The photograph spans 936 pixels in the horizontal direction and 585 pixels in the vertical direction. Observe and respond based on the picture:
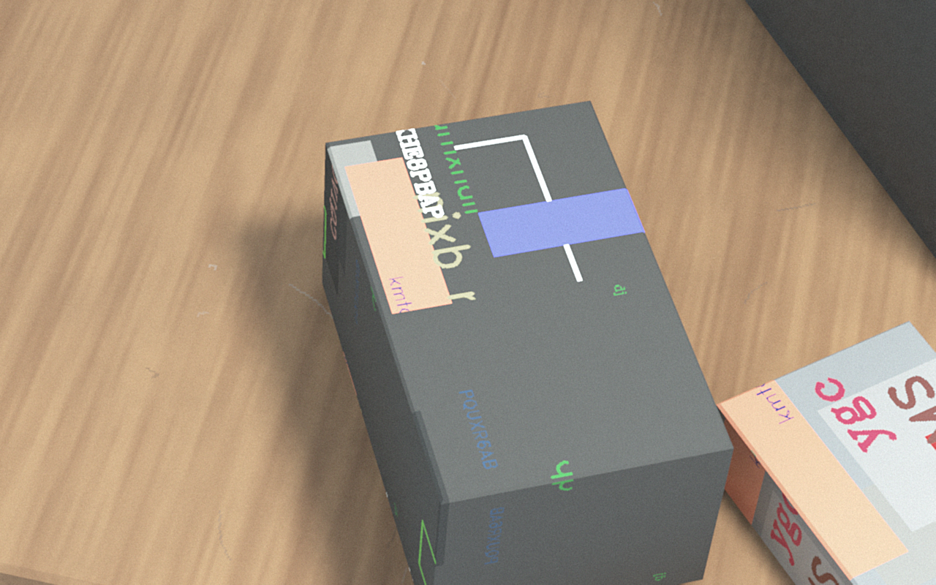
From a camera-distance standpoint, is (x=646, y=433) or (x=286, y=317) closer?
(x=646, y=433)

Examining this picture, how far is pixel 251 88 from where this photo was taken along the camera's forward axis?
82.9 cm

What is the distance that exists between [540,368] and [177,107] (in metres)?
0.196

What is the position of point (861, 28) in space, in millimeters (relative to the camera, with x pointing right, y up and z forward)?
(120, 81, 786)

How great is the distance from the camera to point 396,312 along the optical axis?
691mm

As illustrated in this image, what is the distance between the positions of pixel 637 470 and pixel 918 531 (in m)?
0.087

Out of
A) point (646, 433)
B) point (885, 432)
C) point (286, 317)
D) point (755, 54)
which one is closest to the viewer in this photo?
point (646, 433)

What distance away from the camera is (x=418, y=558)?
2.286ft

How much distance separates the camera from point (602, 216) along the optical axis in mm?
717

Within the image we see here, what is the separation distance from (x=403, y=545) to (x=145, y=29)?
0.219m

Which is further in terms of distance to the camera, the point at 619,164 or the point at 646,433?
the point at 619,164

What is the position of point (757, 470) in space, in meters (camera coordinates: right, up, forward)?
(0.080, -0.050, 0.714)

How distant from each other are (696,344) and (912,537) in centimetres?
10.4

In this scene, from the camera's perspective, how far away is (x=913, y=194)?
0.794 meters

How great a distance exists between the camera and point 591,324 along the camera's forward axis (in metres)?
0.692

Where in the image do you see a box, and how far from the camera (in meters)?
(519,356), 0.683 meters

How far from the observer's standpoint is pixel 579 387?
2.225ft

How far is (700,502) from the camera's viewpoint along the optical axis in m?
0.685
